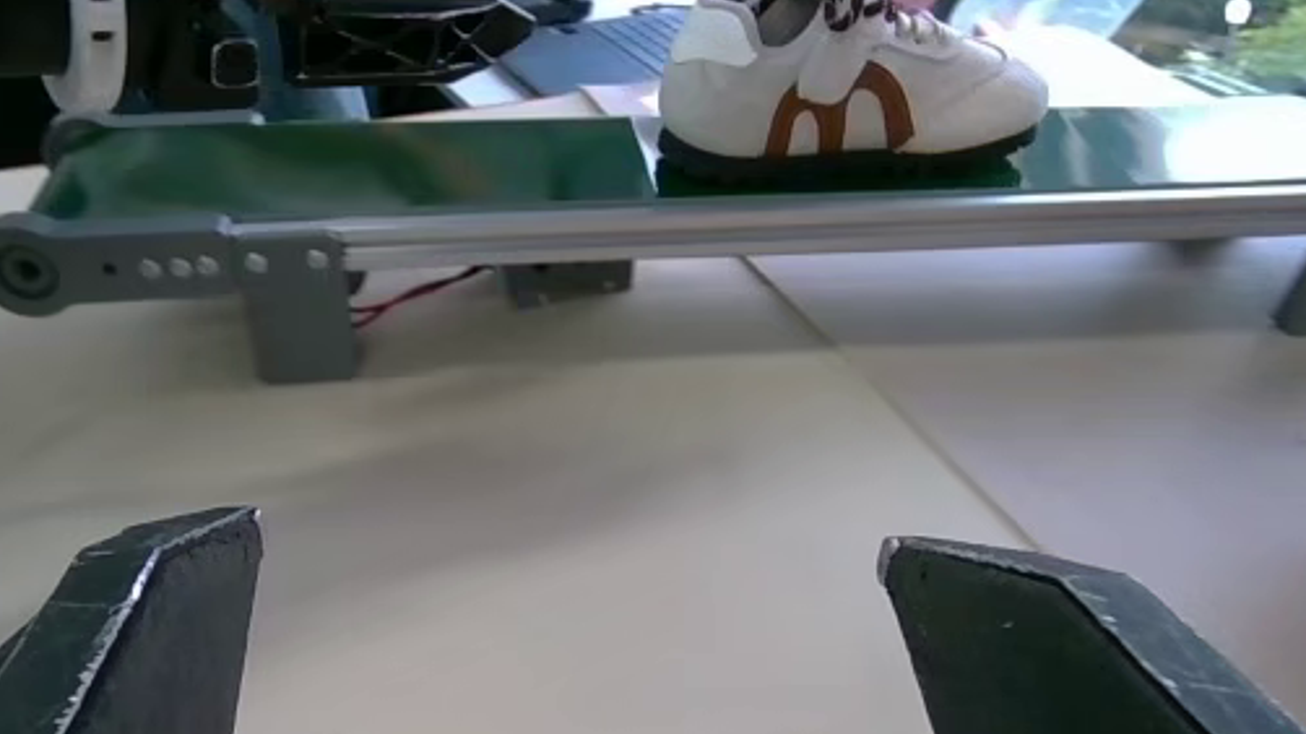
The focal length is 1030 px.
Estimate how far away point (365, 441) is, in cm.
37.0
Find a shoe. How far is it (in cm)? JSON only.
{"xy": [797, 71], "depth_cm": 37.7}
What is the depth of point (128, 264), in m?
0.339
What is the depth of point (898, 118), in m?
0.396
